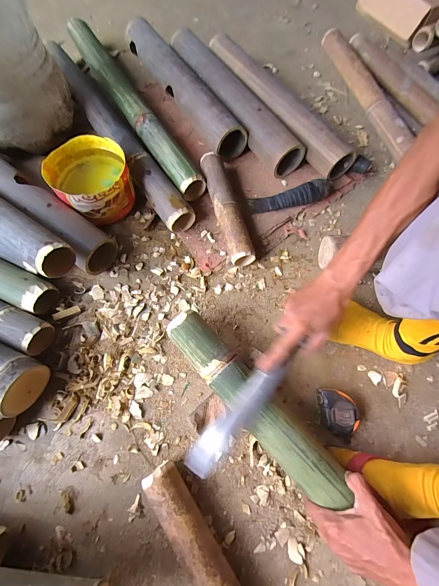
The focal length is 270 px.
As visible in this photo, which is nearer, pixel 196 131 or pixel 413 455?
pixel 413 455

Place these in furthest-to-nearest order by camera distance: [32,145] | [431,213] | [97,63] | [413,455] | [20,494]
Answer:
[97,63], [32,145], [413,455], [20,494], [431,213]

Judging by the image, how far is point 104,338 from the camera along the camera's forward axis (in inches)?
19.55

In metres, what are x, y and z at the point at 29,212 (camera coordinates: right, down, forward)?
(-0.353, -0.148, 0.503)

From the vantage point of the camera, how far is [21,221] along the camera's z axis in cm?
43.3

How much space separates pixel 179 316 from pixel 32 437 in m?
0.304

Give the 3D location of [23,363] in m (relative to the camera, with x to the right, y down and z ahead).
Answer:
(-0.291, 0.105, 0.403)

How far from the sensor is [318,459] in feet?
1.210

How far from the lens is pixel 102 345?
19.36 inches

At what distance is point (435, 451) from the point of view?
1.475 ft

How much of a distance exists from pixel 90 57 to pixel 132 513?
1005 millimetres

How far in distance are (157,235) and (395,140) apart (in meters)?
0.588

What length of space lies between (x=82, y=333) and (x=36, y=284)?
11.5cm

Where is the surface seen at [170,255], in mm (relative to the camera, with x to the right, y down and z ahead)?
(-102, -77, 563)

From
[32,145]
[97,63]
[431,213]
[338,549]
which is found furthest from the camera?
[97,63]

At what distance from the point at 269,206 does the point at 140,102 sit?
388 millimetres

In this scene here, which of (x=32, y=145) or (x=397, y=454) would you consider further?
(x=32, y=145)

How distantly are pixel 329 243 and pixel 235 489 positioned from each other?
0.451 metres

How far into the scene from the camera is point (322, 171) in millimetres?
584

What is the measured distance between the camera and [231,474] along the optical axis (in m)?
0.432

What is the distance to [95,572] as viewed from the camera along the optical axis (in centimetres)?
38.2

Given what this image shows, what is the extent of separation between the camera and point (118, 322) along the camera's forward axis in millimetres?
504

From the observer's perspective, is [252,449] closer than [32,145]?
Yes
